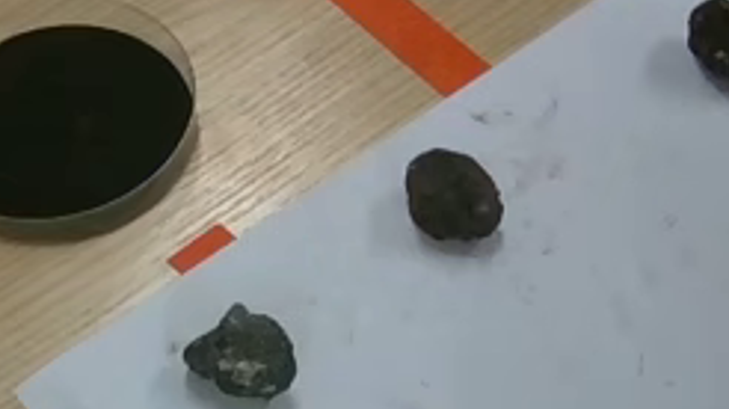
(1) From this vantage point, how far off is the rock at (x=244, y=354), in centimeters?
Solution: 30.0 centimeters
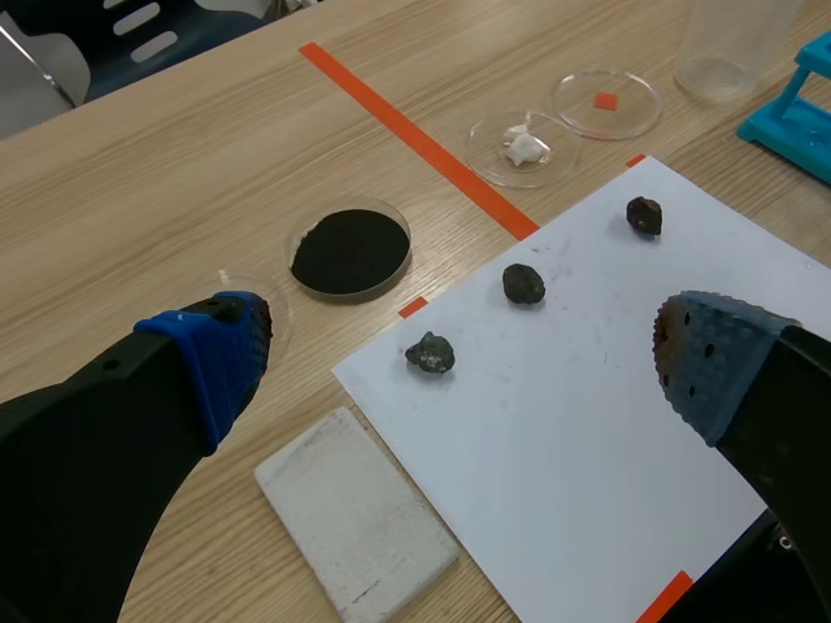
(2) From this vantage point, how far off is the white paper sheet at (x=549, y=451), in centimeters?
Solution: 28.0 centimeters
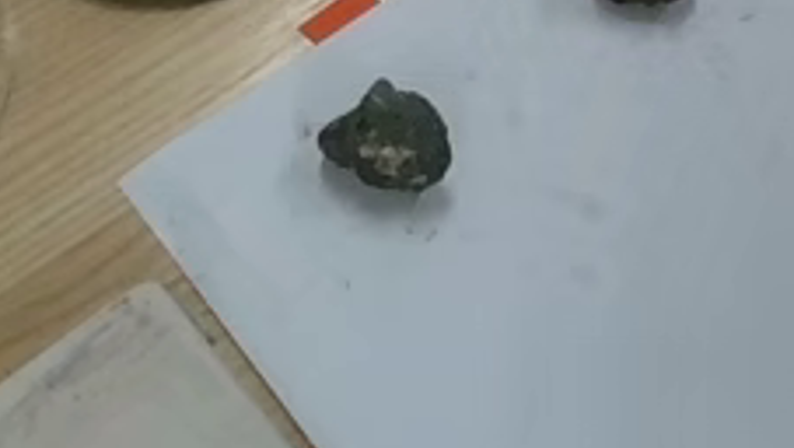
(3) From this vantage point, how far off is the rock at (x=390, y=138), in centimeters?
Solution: 30.0 centimeters
